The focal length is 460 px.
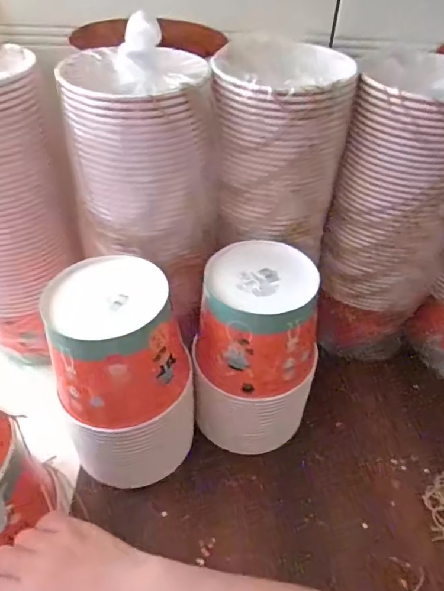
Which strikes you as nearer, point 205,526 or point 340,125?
point 340,125

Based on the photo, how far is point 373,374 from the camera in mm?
726

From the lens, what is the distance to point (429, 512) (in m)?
0.601

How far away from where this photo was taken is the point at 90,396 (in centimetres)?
48.0

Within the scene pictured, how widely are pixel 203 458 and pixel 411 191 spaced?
0.443 metres

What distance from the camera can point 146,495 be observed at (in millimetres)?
603

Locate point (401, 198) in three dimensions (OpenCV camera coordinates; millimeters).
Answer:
(216, -117, 550)

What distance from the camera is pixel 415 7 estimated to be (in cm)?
88.2

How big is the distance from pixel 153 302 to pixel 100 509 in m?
0.297

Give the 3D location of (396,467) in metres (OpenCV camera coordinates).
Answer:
(0.250, 0.247, 0.655)

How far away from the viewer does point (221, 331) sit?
1.720ft

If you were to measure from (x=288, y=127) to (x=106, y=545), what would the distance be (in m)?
0.429

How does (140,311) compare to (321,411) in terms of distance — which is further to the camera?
(321,411)

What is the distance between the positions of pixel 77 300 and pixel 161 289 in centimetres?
8.9

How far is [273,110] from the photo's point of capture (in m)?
0.476

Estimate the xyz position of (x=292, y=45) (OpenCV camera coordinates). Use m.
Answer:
(0.088, -0.310, 0.566)

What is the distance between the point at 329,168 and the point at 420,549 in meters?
0.491

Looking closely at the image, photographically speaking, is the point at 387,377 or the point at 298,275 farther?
the point at 387,377

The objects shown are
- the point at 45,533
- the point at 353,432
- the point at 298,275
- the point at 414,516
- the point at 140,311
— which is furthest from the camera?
the point at 353,432

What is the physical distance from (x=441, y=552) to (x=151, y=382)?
42.7 centimetres

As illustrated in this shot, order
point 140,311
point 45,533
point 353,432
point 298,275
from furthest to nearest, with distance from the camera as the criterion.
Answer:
point 353,432
point 298,275
point 140,311
point 45,533

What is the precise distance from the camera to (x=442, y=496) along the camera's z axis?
24.01 inches

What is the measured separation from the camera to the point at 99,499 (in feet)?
1.950
